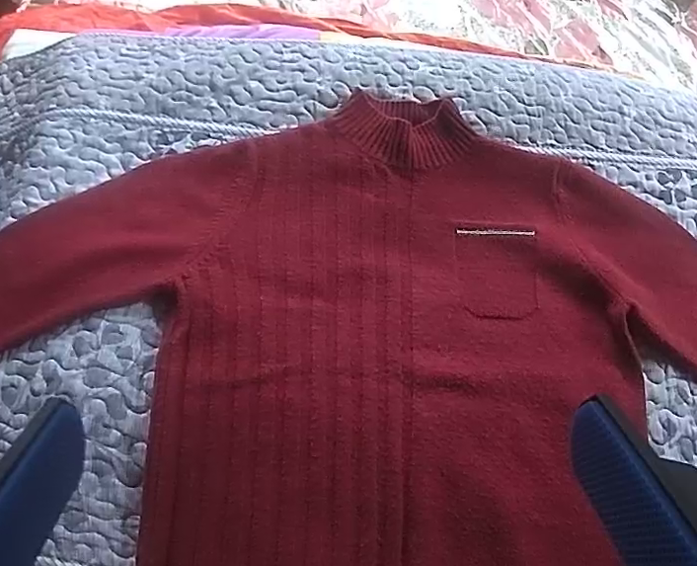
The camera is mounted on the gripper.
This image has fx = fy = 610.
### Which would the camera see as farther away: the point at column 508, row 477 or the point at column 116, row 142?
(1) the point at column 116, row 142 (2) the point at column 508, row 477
(1) the point at column 116, row 142

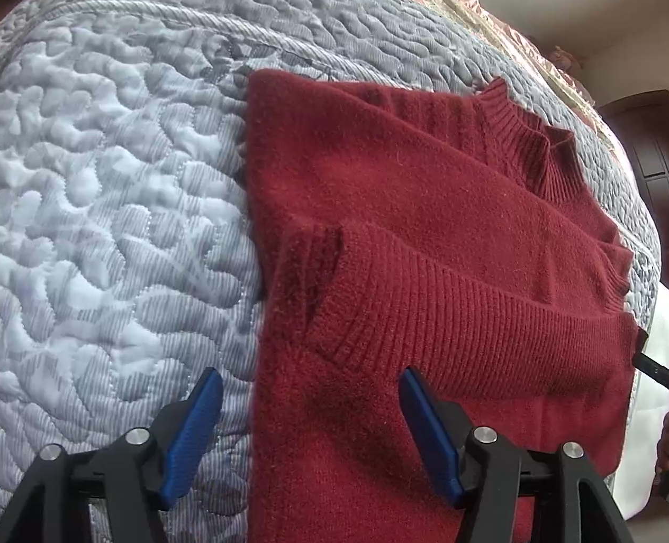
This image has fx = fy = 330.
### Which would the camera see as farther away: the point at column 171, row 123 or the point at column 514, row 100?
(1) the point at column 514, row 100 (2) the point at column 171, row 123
(1) the point at column 514, row 100

